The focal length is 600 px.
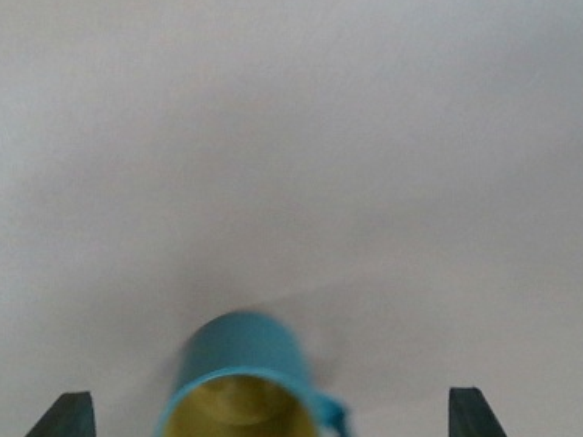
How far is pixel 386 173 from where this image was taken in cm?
37.4

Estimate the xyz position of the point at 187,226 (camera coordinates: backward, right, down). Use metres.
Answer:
(-0.373, -0.064, 0.004)

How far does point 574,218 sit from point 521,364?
10.2 cm

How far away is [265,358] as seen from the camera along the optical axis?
303mm

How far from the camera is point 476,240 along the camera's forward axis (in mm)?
383

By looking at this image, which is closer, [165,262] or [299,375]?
[299,375]

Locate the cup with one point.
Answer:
(241, 420)

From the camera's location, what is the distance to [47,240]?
37.1 centimetres

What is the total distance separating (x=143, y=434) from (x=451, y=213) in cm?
24.0

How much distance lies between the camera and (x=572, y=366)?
39.9 centimetres

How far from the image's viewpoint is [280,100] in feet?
1.20

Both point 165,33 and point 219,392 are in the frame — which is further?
point 219,392

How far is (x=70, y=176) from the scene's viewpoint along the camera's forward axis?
36.6 centimetres

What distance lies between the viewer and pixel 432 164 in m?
0.38

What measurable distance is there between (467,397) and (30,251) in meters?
0.30

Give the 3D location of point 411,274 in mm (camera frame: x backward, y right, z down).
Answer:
(-385, 77, 35)

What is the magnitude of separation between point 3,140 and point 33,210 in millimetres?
45

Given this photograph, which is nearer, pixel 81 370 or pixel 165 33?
pixel 165 33
